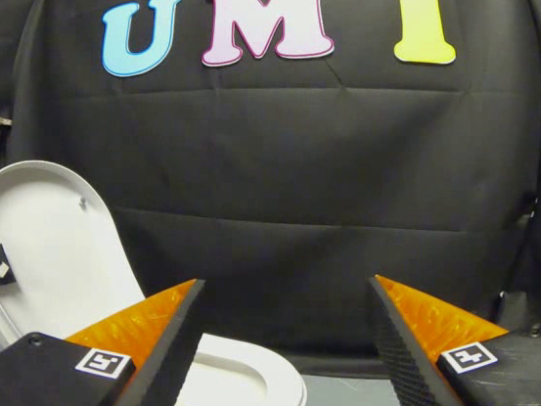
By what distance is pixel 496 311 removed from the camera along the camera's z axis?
2.197ft

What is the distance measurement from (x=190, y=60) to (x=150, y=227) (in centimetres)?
55.0

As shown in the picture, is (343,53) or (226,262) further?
(226,262)

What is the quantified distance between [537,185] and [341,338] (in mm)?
675

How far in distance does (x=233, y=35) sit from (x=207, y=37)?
0.254 feet

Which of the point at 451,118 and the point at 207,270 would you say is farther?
the point at 207,270

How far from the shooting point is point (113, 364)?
0.076 meters

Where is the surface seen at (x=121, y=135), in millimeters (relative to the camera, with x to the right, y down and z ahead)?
(-449, -216, 868)

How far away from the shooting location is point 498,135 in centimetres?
59.0

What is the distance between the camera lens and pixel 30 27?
913 millimetres

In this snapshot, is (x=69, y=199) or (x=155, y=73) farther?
(x=155, y=73)

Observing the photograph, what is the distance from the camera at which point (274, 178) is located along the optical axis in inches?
29.72

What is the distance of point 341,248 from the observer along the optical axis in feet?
2.422

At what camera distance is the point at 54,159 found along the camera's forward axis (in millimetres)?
995

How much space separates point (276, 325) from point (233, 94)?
0.710 meters

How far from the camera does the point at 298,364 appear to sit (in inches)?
32.50

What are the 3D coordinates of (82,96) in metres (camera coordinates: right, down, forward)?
(-0.654, -0.388, 0.907)

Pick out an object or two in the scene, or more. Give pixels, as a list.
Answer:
- seat ring (249,393)
